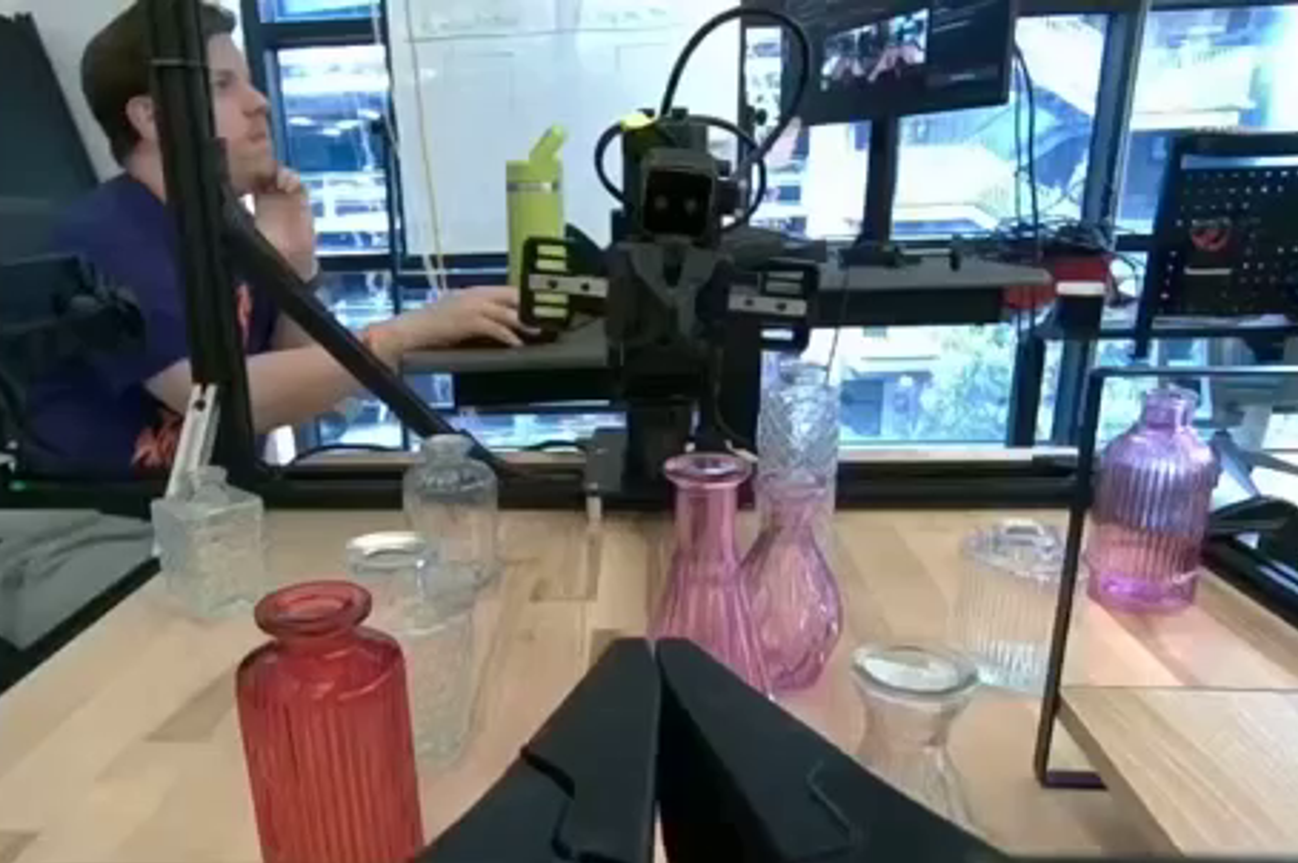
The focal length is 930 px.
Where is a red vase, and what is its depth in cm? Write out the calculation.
Position in the image: (318, 684)
Endpoints: (244, 737), (406, 719)
Span in the image = √((406 - 244)² + (737 - 719)²) = 163 px
Physical span ≈ 4.8 cm
Depth = focal length × physical span / span in the image = 930 × 4.8 / 163 = 27.4 cm
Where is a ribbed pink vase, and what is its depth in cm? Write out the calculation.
Position in the image: (1159, 467)
Endpoints: (1138, 609), (1169, 388)
Span in the image = √((1169 - 1138)² + (609 - 388)²) = 223 px
Physical span ≈ 13.4 cm
Depth = focal length × physical span / span in the image = 930 × 13.4 / 223 = 55.9 cm
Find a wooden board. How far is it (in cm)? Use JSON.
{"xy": [90, 775], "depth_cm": 42.8}
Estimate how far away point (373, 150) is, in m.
3.331
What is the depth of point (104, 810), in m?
0.402
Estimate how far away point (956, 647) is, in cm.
52.0
